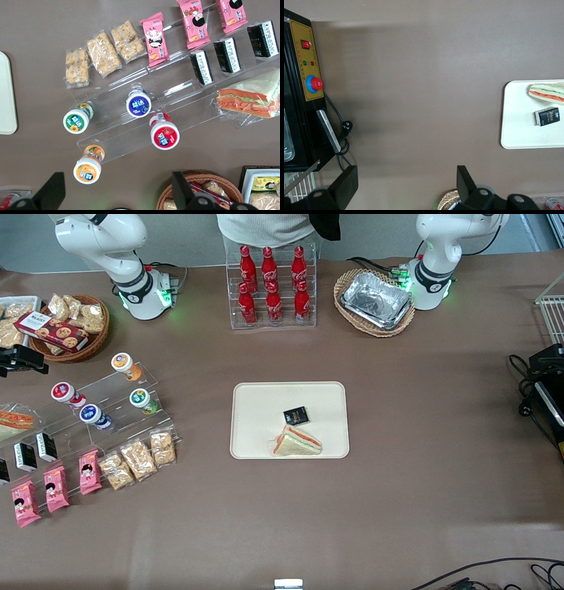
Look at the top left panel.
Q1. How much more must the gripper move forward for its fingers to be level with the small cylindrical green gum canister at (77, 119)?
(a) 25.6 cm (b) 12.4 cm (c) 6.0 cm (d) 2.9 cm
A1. a

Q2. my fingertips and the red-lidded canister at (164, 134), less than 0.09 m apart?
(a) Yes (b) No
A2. b

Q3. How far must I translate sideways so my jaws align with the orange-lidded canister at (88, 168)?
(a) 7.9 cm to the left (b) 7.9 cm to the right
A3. a

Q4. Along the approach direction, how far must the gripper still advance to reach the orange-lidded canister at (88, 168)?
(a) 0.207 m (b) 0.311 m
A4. a

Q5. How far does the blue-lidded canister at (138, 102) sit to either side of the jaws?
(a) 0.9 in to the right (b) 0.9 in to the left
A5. a

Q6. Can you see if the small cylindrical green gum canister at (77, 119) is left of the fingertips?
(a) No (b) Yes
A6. b

